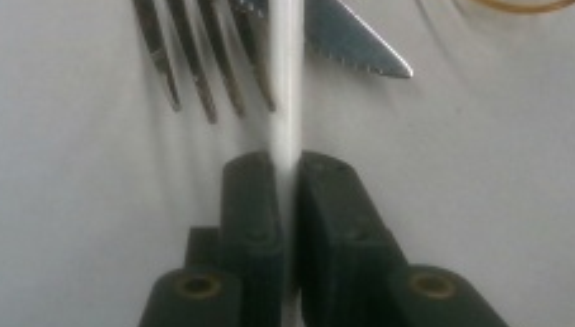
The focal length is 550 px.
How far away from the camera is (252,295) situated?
72 mm

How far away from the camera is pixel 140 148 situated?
0.371 ft

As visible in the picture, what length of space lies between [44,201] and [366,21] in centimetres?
7.9

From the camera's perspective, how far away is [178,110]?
0.115 metres

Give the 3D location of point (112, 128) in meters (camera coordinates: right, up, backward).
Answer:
(-0.037, 0.007, -0.113)

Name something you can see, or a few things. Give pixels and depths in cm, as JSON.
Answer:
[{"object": "fork", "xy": [198, 46], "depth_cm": 11.7}]

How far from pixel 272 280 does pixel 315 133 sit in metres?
0.049

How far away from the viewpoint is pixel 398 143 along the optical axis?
0.120 m

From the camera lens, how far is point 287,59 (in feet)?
0.383

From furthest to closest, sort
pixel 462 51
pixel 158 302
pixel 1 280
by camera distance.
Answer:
pixel 462 51, pixel 1 280, pixel 158 302

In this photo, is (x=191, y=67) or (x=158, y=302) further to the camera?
(x=191, y=67)

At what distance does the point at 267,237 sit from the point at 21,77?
72 millimetres

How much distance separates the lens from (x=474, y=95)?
124mm

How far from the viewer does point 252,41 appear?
4.67 inches

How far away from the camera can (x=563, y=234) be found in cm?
12.0

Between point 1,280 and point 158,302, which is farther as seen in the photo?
point 1,280

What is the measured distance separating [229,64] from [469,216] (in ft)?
0.196

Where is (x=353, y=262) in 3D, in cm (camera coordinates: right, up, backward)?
(0.8, -1.3, -7.3)
